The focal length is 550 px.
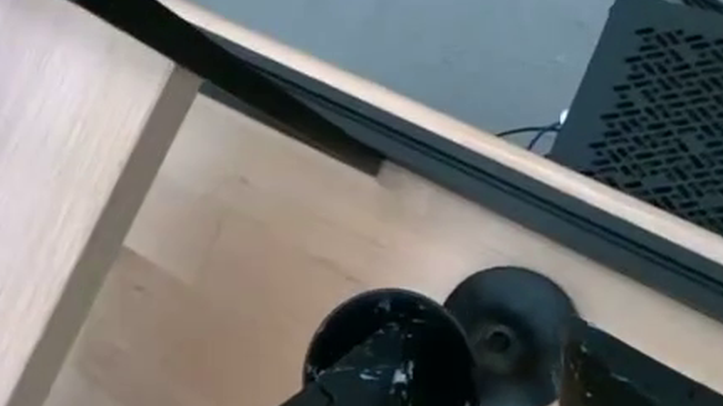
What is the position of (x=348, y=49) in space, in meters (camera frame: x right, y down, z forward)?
(-0.027, -0.375, 1.378)

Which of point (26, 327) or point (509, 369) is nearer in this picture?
point (26, 327)

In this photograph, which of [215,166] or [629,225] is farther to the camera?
[215,166]

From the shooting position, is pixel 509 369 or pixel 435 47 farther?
pixel 435 47

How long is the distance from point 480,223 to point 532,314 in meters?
0.050

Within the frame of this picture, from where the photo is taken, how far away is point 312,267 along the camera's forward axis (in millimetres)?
285

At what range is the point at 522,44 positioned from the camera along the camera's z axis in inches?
47.66

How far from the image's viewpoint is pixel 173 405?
29.9 centimetres

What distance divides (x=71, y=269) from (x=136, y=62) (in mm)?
57

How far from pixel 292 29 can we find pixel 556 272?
1326mm

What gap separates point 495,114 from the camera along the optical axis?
1.202 metres

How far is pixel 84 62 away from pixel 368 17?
1288 millimetres

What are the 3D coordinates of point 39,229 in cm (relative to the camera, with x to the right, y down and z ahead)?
(-8.4, 0.7, 15.4)

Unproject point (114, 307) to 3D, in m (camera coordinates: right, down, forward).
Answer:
(-0.140, 0.061, 0.325)

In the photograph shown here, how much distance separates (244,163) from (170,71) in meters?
0.163

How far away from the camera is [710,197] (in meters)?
0.476

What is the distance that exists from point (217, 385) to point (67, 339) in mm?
145

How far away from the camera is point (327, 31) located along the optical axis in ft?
4.627

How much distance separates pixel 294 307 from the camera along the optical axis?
0.285 metres

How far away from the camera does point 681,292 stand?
21.2 centimetres

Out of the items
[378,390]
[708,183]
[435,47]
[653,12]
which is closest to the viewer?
[378,390]

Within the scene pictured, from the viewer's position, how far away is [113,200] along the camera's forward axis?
0.507 feet

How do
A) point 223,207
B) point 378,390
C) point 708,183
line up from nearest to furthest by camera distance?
point 378,390 → point 223,207 → point 708,183
